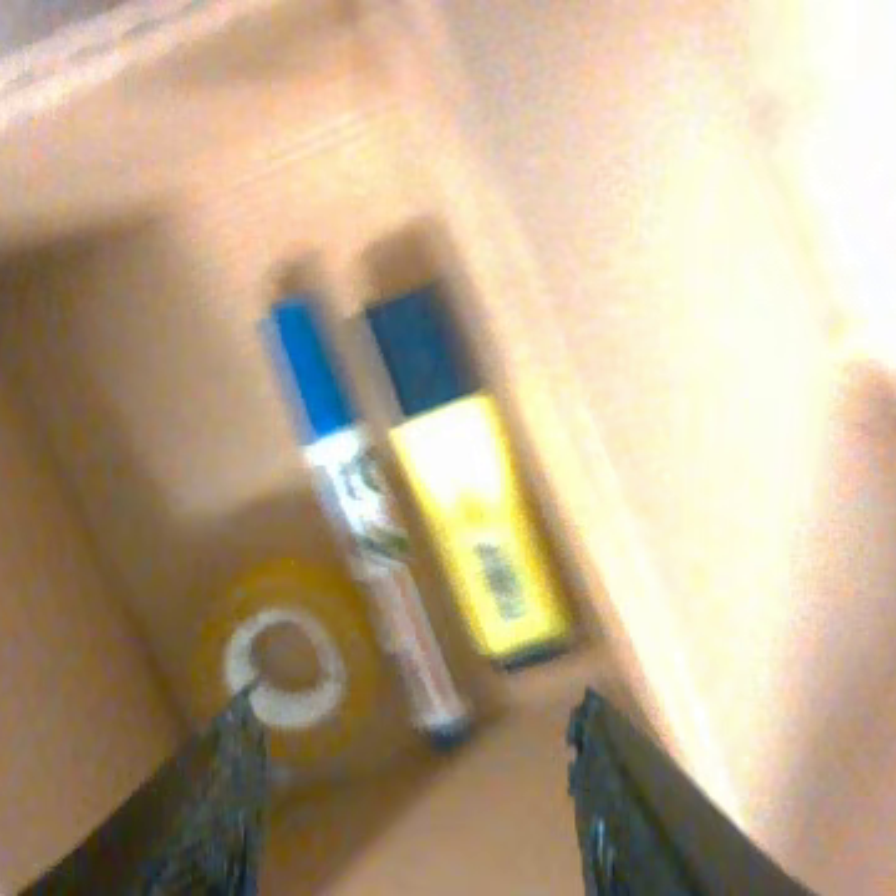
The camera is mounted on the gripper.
Prompt: A puck slides from the yellow tape roll horizontally toward the right border of the image. Will it go over the image's central vertical line?
A: no
B: yes
Response: B

Prompt: Would you need to add to the yellow tape roll's x-coordinate to reach the centre's x?
A: no
B: yes
Response: B

